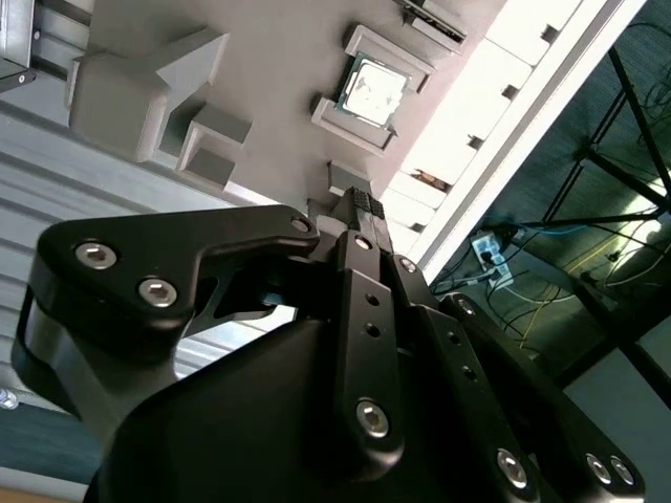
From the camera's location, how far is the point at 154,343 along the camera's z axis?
0.069 m

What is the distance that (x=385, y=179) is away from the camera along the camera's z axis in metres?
0.312

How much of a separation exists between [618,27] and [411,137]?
0.145 m

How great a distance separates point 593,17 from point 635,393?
160.7 cm

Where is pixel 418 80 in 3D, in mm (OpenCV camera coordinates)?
(54, -108, 264)

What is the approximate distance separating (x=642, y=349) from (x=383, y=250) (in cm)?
129.8

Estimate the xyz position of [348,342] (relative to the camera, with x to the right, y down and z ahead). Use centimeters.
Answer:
(0.3, 1.7, 7.8)

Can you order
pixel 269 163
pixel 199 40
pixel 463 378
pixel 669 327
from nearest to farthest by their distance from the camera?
pixel 463 378
pixel 199 40
pixel 269 163
pixel 669 327

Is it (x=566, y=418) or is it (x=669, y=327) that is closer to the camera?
(x=566, y=418)

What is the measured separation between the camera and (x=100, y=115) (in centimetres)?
14.4

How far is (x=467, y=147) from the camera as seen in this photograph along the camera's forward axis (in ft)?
1.004

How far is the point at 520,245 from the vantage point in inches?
50.65

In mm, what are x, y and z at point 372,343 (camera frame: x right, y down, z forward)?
(7, 18, 81)

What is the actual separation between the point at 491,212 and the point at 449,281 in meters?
0.286

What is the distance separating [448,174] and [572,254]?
1258 millimetres

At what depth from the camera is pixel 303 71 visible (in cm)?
26.8

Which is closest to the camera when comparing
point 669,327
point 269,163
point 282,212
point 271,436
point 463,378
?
point 271,436

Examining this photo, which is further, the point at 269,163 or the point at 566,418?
the point at 269,163

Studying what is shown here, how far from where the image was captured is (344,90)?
0.264m

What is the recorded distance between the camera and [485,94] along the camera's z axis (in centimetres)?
28.6

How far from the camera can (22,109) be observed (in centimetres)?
28.2

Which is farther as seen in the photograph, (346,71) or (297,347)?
(346,71)

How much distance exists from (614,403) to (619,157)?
904 millimetres
